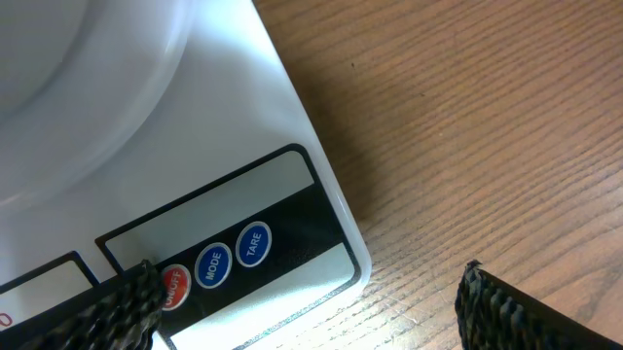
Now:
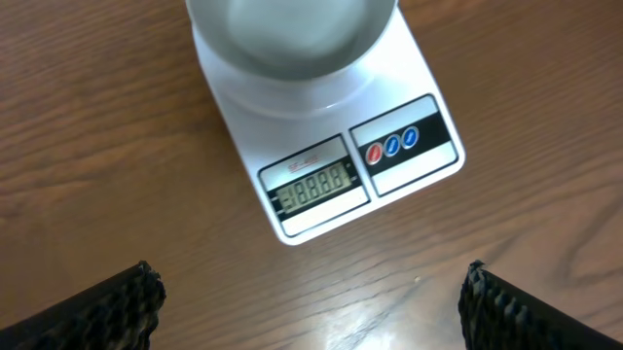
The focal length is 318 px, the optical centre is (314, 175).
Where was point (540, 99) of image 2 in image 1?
[497, 138]
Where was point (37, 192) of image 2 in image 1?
out of view
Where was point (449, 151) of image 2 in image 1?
[341, 260]
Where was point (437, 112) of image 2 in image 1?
[314, 184]
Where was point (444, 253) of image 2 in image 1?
out of view
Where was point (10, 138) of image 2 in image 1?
out of view
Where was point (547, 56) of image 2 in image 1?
[508, 61]
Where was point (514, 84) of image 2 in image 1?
[457, 110]
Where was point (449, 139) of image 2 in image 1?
[340, 237]
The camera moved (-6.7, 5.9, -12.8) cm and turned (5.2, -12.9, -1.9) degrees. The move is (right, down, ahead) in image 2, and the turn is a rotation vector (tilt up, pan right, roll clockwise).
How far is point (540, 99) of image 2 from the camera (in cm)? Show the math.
In image 1: (497, 138)
Lens distortion: small
Corrected for the turn = (497, 138) rotated by (-5.2, 12.9, 1.9) degrees = (608, 172)
Shift in y = 172 − 99 = 73 px
Pixels from centre = 172 − 175 = -3 px
Depth = (focal length × move down − pixels from centre × move ahead) / shift = (318 × 5.9 − (-3) × (-12.8)) / 73 = (1876.2 − 38.4) / 73 = 1837.8 / 73 = 25.2 cm
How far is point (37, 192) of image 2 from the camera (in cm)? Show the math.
In image 1: out of view, so can't triangulate
Depth by eye ≈ 25.1 cm
